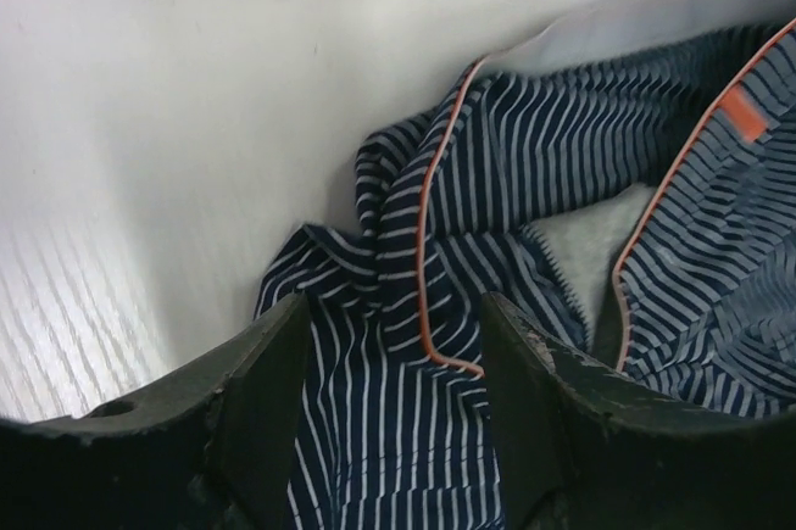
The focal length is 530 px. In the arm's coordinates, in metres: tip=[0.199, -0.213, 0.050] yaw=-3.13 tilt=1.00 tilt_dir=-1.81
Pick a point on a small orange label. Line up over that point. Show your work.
Small orange label: at (735, 102)
Spot straight below the gripper: (366, 302)
Offset right in the image ≈ 0.168 m
Offset up in the image ≈ 0.083 m
Image right, in the arm's axes = (cos(yaw), sin(yaw)) = (cos(-3.13), sin(-3.13)) = (-1.000, -0.012)
Image up, in the arm's axes = (-sin(yaw), cos(yaw)) = (0.012, -1.000)
Move = offset right × image right + offset up × image up = 0.168 × (-1.000, -0.012) + 0.083 × (0.012, -1.000) = (-0.167, -0.085) m
Target = tip + move = (0.199, -0.213) + (-0.167, -0.085) = (0.032, -0.298) m
Length of the move = √((-0.167)² + (-0.085)²) = 0.187 m
Lined up before moving (within 0.02 m)? 0.187 ≥ 0.02, so no
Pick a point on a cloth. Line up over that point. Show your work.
Cloth: at (649, 96)
Spot straight below the gripper: (366, 302)
Offset right in the image ≈ 0.137 m
Offset up in the image ≈ 0.088 m
Image right, in the arm's axes = (cos(yaw), sin(yaw)) = (cos(-3.13), sin(-3.13)) = (-1.000, -0.012)
Image up, in the arm's axes = (-sin(yaw), cos(yaw)) = (0.012, -1.000)
Move = offset right × image right + offset up × image up = 0.137 × (-1.000, -0.012) + 0.088 × (0.012, -1.000) = (-0.136, -0.090) m
Target = tip + move = (0.199, -0.213) + (-0.136, -0.090) = (0.063, -0.303) m
Length of the move = √((-0.136)² + (-0.090)²) = 0.163 m
Lined up before moving (within 0.02 m)? 0.163 ≥ 0.02, so no
